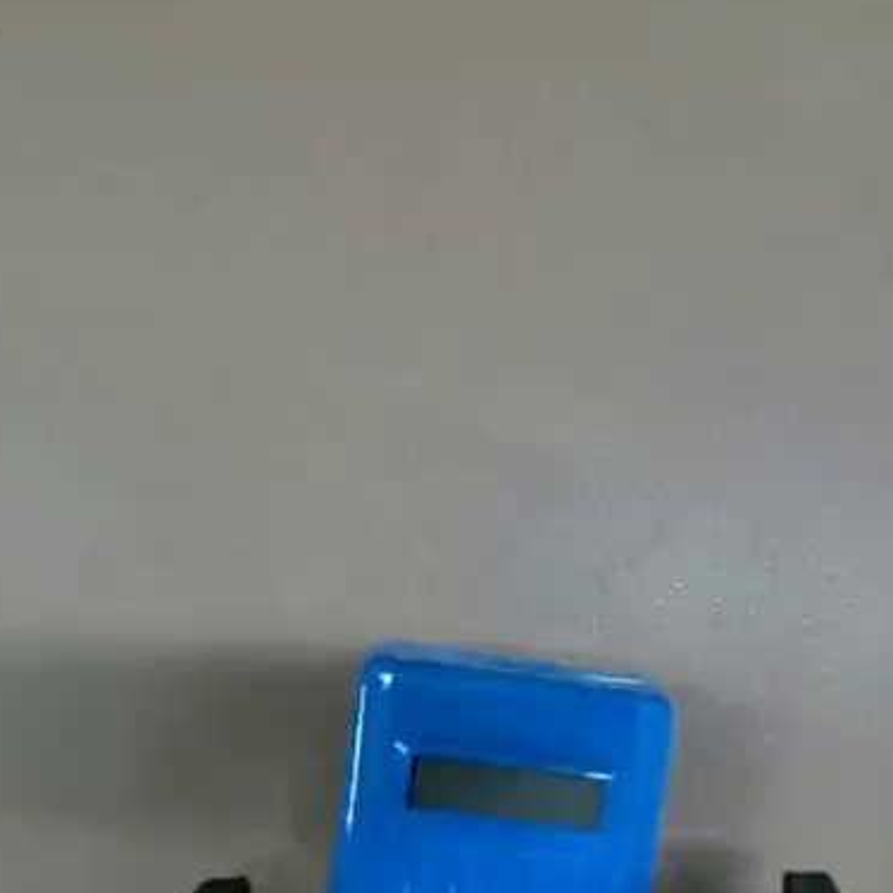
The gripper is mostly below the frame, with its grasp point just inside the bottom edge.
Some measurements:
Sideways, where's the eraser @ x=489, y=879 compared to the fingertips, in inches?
0.2 in to the left

